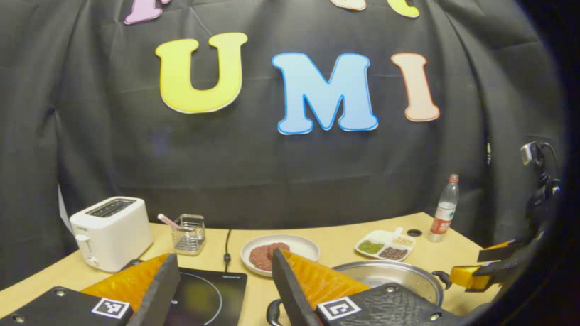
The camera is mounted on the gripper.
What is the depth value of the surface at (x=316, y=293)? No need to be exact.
Roughly 101 millimeters.
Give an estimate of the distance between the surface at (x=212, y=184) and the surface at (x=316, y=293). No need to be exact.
It's about 716 millimeters.
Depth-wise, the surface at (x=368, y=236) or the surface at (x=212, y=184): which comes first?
Going with the surface at (x=368, y=236).
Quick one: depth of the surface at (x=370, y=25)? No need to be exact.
Its depth is about 781 millimeters.
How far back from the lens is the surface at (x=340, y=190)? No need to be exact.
Looks like 832 millimeters.
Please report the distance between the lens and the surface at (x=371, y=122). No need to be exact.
Approximately 821 millimeters.
